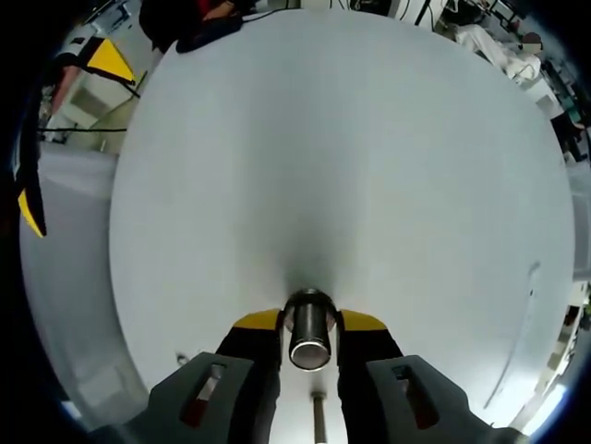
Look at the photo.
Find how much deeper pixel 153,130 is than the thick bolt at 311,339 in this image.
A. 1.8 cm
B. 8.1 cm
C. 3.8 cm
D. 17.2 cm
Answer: B. 8.1 cm
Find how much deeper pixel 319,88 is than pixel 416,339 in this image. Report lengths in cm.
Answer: 2.0 cm.
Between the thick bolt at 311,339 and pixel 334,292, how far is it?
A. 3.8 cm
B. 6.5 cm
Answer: B. 6.5 cm
